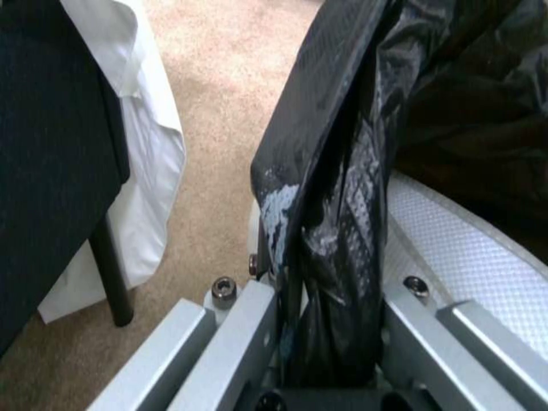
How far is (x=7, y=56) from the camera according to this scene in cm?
14.7

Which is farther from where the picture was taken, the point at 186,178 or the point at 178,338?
the point at 186,178

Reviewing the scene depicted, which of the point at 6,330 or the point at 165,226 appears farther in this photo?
the point at 165,226

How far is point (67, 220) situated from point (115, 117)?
78 millimetres

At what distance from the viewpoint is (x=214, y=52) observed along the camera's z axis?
2.864ft

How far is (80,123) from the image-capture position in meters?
0.21

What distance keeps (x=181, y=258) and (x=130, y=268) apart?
10.6 centimetres

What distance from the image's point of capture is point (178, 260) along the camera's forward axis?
0.47 meters

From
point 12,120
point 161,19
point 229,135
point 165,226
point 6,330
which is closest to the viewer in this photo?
point 12,120

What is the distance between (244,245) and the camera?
51.0 centimetres

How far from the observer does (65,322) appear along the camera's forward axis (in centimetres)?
38.6

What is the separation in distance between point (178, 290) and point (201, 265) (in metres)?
0.05

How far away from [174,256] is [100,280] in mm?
122

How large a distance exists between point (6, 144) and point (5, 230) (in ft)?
0.13

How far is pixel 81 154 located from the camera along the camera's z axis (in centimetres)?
21.6

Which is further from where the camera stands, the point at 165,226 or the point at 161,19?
the point at 161,19

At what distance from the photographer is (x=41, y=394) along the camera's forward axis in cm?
33.8

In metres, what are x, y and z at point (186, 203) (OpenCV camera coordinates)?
(-0.170, -0.005, 0.538)

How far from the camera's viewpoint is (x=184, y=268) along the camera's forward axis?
0.47m

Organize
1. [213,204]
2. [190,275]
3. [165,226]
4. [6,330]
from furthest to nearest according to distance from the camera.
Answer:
[213,204]
[190,275]
[165,226]
[6,330]

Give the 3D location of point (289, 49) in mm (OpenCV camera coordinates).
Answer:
(54, -421, 987)

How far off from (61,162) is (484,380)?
0.25 metres

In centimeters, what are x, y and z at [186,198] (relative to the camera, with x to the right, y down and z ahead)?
(-17.2, -1.2, 54.5)
